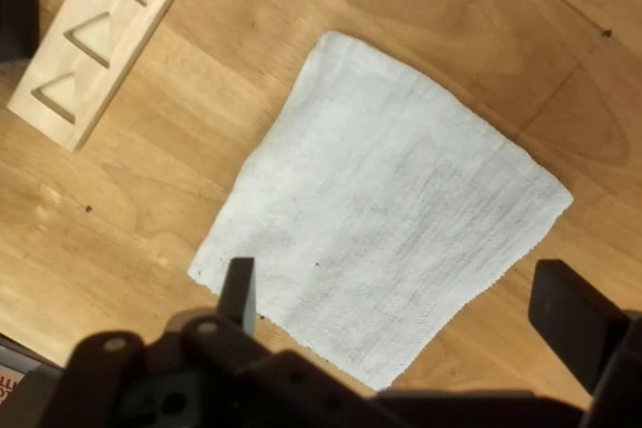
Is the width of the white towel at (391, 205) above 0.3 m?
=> no
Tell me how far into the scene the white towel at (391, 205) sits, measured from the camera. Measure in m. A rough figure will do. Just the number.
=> 0.38
